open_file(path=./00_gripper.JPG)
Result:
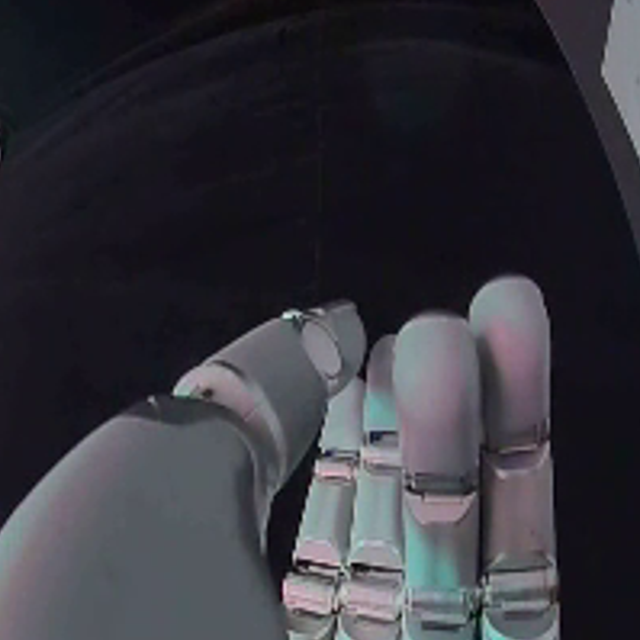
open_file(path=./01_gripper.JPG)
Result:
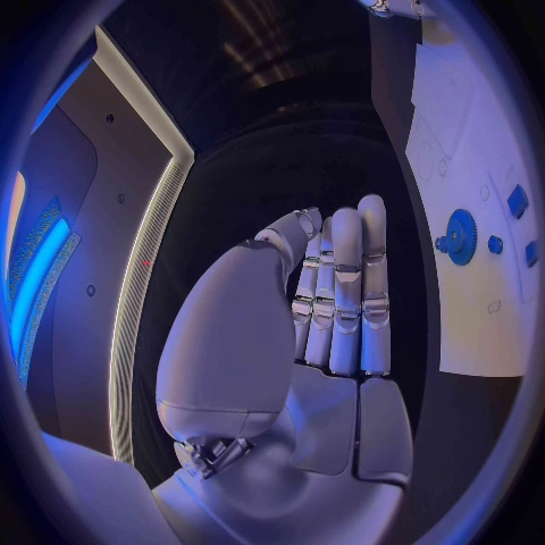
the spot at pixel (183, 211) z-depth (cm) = 115.7
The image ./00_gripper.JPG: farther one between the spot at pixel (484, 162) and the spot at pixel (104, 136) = spot at pixel (104, 136)
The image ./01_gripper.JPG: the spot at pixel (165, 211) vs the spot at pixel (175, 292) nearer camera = spot at pixel (175, 292)
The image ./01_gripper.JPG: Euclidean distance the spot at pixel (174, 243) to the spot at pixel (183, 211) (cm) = 25.6
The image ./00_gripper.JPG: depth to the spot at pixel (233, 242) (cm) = 74.6
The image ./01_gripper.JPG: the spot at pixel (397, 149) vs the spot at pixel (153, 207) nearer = spot at pixel (397, 149)
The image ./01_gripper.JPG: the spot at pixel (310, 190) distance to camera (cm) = 63.6
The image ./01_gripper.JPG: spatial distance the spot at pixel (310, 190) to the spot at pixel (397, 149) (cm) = 39.2
